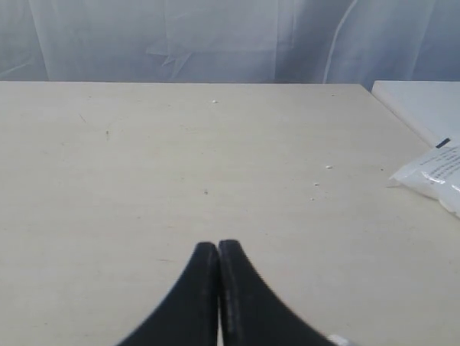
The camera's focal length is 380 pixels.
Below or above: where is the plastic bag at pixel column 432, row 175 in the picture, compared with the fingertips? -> Above.
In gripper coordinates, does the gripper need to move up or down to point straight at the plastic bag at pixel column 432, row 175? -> Down.
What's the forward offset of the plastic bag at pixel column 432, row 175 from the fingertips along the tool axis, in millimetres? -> About 253 millimetres.
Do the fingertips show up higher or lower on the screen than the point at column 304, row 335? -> Higher.
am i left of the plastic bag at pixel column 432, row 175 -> Yep
